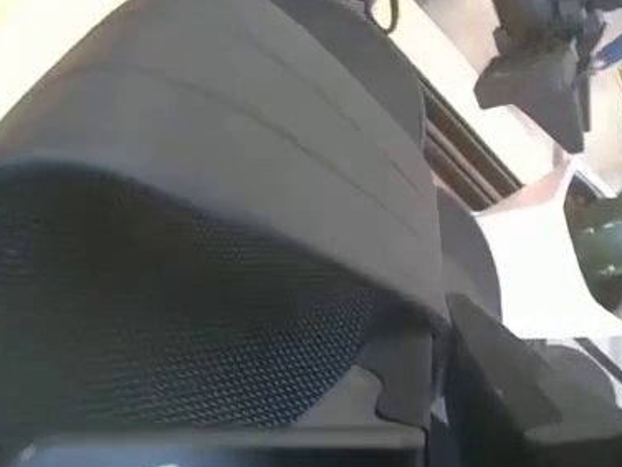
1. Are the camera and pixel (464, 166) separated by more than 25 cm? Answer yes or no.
yes
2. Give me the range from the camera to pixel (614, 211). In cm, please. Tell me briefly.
Pixel (614, 211) lies at roughly 38.1 cm from the camera.
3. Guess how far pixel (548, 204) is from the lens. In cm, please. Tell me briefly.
Seen from the camera, pixel (548, 204) lies at a depth of 37.9 cm.
